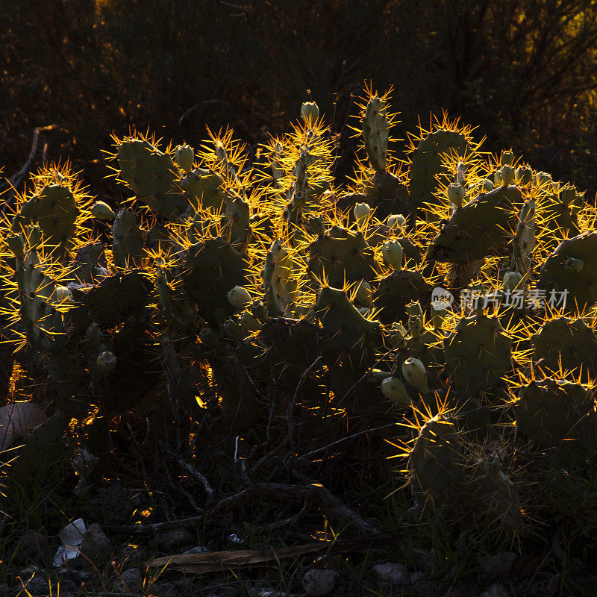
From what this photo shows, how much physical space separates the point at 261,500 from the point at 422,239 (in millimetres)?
1701

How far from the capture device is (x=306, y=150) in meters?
3.04

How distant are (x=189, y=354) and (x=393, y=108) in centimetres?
416

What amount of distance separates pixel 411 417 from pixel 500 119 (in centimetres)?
443

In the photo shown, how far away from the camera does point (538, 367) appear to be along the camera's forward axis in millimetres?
2344

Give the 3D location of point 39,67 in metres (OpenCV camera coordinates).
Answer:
(-2.38, -2.12, 6.46)

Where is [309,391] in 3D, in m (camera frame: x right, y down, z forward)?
(0.04, 0.36, 2.75)

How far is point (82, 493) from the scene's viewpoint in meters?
2.72

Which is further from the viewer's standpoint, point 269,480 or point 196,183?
point 196,183

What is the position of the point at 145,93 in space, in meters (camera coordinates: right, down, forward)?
(-1.45, -1.94, 6.68)

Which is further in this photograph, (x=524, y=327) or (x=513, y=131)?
(x=513, y=131)

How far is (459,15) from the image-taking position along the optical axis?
684 cm

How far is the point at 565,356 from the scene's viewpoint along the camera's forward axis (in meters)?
2.35

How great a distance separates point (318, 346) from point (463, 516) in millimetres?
741

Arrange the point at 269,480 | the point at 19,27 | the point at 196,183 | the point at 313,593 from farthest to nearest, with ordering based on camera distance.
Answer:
1. the point at 19,27
2. the point at 196,183
3. the point at 269,480
4. the point at 313,593

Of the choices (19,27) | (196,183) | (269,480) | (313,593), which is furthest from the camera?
(19,27)

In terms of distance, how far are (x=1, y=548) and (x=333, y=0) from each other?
220 inches

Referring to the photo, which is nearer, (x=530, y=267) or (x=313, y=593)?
(x=313, y=593)

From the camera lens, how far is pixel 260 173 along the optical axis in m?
3.83

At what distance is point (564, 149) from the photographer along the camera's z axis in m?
6.28

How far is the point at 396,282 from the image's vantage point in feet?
9.22

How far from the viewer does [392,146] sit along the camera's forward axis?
20.2ft

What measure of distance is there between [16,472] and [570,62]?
6361 millimetres
